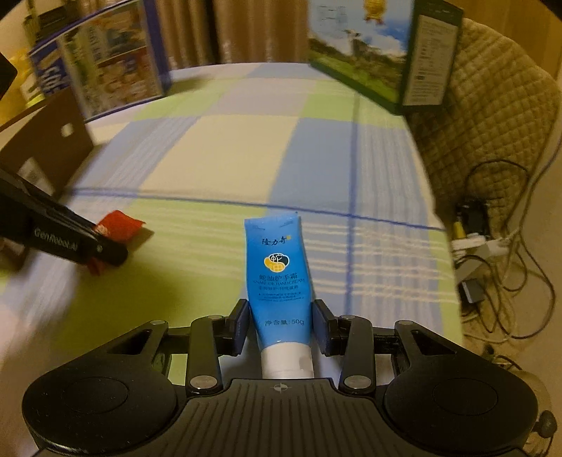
The distance between the camera and pixel (183,230) comes out to 22.0 cm.
The camera depth at pixel (242,35) is 112.1 cm.
Of pixel (95,84) and pixel (223,25), the one nearer the lens is pixel (95,84).
Pixel (488,166) and pixel (116,173) sit about 76.7 cm from each other.
